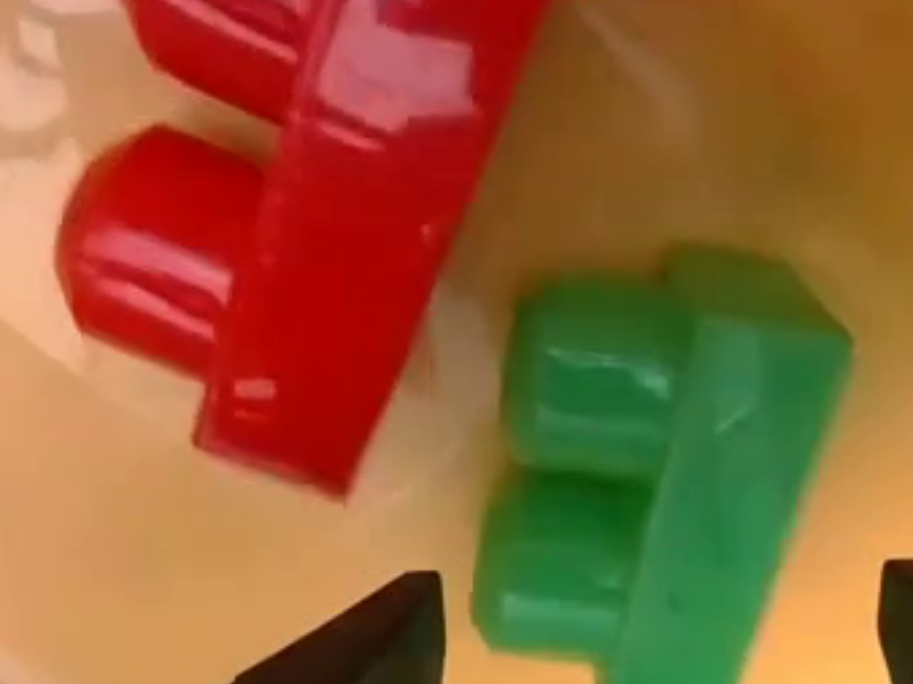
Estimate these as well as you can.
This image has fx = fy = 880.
<question>If you number the objects in this photo along a horizontal line so that the red studded brick located at [301, 196] gets a larger number than the green studded brick located at [663, 479], do you start counting from the left or right?</question>
<answer>right</answer>
<question>If someone said the red studded brick located at [301, 196] is to the right of the green studded brick located at [663, 479] in this photo, would they be wrong?</question>
<answer>yes</answer>
